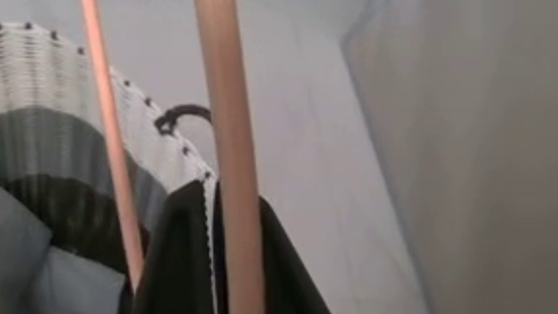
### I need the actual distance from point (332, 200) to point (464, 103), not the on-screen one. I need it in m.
My estimate is 0.301 m.

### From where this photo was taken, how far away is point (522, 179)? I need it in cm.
Its depth is about 110.2 cm.

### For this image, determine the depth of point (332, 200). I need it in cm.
The depth is 131.3 cm.

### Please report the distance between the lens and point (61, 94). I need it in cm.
Somewhere near 82.4 cm.

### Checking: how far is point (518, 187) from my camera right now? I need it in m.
1.108 m, roughly.

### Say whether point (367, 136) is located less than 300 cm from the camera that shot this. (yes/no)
yes

